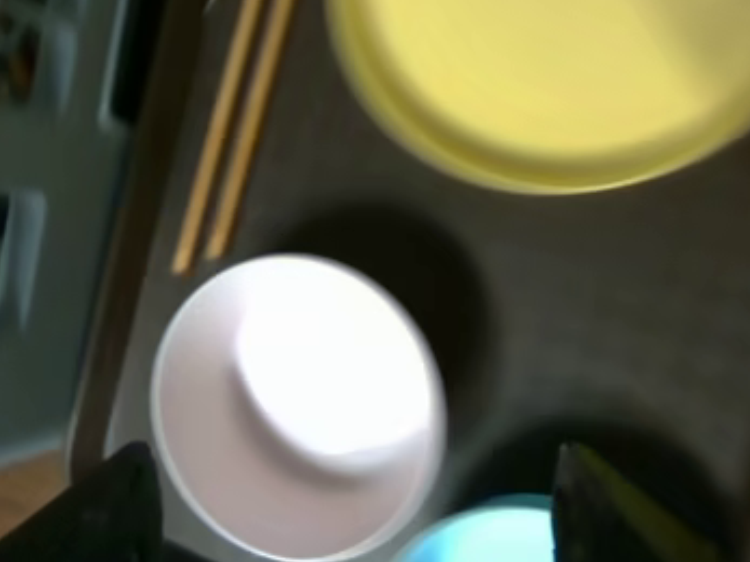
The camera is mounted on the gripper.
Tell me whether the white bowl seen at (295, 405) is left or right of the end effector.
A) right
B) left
B
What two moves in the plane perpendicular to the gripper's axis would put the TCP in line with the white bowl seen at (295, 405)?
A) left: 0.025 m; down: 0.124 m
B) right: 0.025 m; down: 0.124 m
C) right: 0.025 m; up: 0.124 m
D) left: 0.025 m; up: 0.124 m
A
